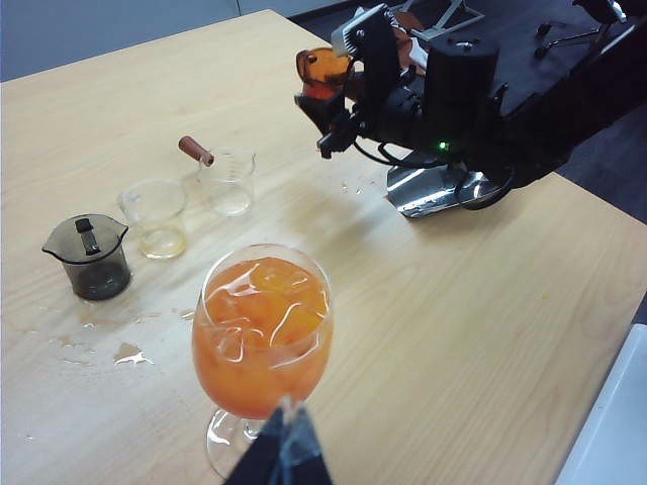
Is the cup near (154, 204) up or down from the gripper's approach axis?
down
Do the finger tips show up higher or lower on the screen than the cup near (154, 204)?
lower
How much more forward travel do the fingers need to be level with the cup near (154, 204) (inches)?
14.9
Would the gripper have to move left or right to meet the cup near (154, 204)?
left
